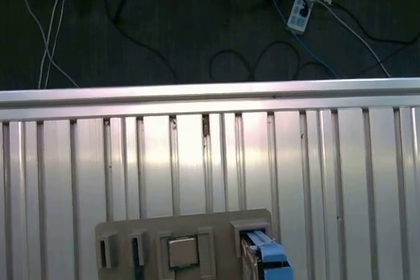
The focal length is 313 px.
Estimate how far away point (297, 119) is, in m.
0.383
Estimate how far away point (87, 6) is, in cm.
121.3
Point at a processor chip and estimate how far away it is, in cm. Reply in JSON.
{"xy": [183, 252], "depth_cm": 35.5}
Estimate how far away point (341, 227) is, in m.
0.384
